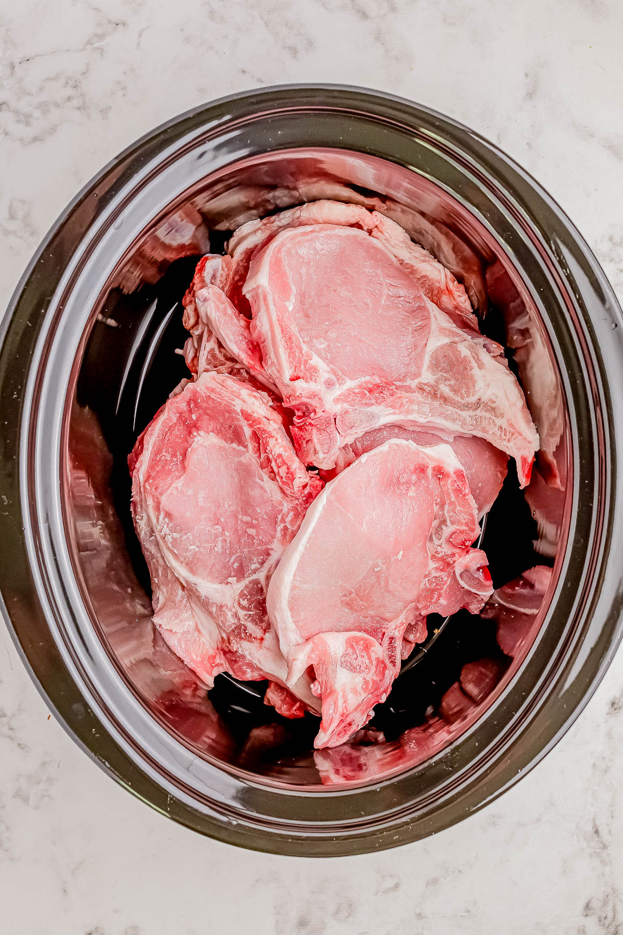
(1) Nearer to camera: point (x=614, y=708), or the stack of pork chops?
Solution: stack of pork chops
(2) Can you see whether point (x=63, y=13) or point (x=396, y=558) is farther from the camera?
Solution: point (x=63, y=13)
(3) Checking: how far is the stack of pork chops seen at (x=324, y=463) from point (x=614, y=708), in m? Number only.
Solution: 0.223
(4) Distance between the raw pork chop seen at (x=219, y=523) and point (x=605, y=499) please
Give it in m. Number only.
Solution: 0.156
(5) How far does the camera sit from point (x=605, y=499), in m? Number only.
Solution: 0.337
